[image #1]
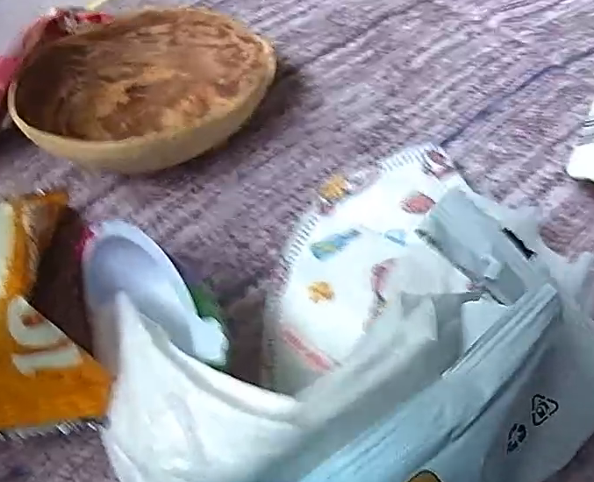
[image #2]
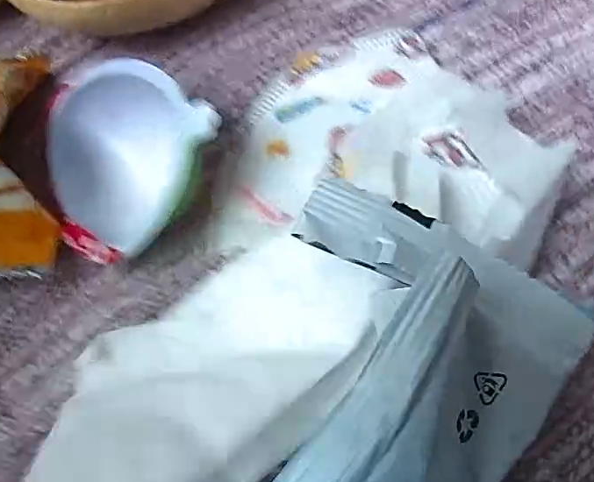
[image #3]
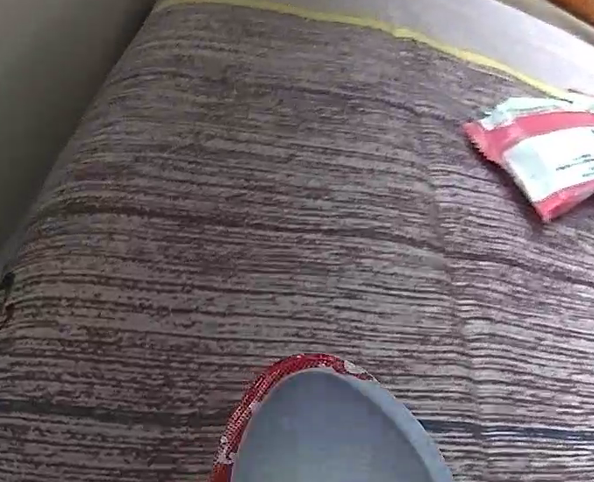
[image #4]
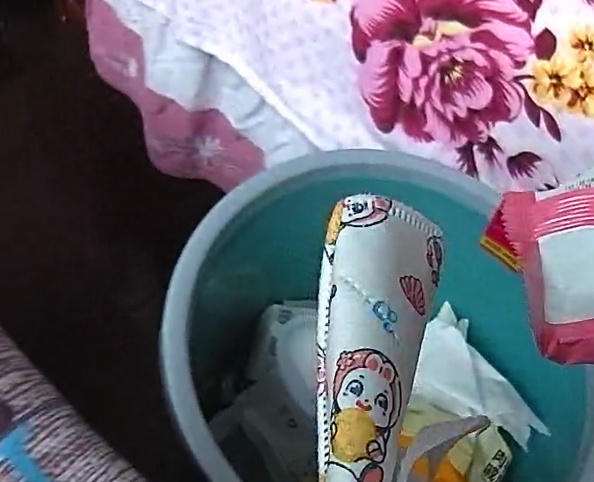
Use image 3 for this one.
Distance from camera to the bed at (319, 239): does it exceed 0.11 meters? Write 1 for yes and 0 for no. 1
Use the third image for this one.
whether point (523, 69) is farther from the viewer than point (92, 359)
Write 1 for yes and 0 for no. 1
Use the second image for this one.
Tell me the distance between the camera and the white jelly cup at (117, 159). Around 0.153 meters.
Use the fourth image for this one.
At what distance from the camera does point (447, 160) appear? Around 0.327 meters.
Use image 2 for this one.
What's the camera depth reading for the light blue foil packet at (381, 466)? 0.082 meters.
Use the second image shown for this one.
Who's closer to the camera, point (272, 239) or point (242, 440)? Pretty sure it's point (242, 440).
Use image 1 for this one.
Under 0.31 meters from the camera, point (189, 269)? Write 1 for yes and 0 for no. 1
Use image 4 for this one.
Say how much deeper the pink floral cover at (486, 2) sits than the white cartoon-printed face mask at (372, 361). Looks like 0.165 meters.
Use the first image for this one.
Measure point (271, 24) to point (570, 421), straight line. That's roughly 0.221 meters.
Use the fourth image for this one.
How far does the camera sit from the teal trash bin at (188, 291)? The camera is 0.236 meters from the teal trash bin at (188, 291).
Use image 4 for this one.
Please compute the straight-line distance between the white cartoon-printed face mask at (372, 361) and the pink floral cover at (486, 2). Straight line: 0.244 meters.
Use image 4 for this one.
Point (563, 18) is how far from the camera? I'd estimate 0.247 meters.
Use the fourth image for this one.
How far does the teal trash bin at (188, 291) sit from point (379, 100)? It comes to 0.181 meters.
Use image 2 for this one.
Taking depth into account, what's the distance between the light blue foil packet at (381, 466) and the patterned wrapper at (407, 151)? That's roughly 0.095 meters.
